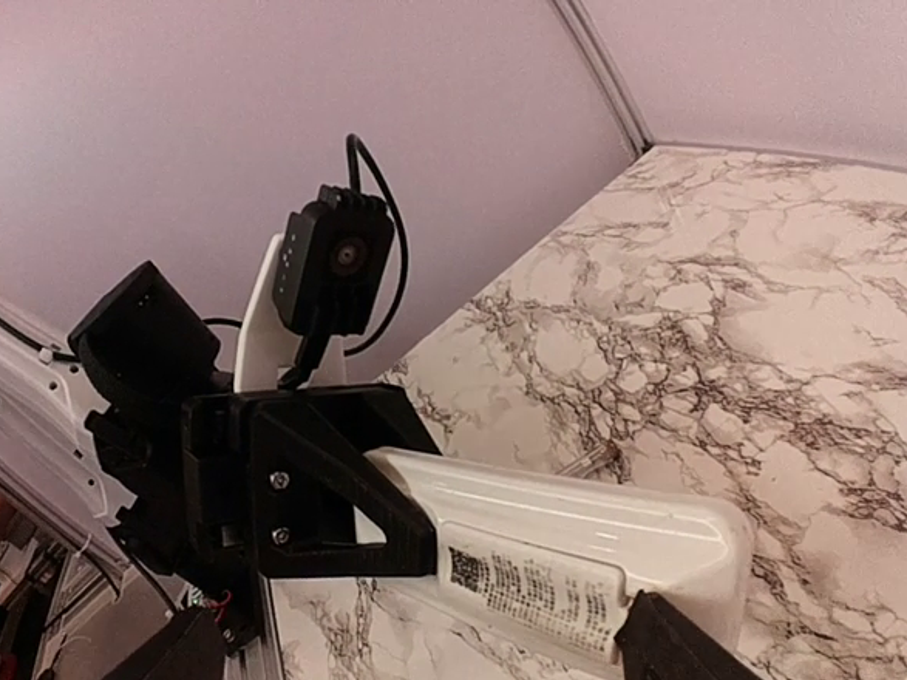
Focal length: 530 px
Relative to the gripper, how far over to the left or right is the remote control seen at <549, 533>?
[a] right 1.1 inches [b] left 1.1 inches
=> a
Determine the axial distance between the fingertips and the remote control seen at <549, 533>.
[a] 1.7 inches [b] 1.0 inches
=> b
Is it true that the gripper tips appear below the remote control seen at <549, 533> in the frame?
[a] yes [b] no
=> a
